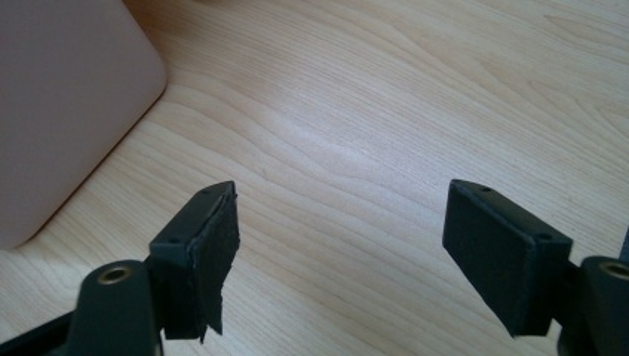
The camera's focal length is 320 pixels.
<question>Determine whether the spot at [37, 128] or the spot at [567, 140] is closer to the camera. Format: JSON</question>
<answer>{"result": "spot at [37, 128]"}</answer>
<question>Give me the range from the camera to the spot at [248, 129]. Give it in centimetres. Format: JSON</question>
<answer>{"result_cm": 20.0}</answer>
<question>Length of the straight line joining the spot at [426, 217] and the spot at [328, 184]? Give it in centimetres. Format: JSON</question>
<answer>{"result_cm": 5.6}</answer>
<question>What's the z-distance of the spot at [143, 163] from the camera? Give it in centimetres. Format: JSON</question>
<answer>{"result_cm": 19.6}</answer>
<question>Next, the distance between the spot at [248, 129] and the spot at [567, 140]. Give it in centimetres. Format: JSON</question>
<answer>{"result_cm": 18.6}</answer>
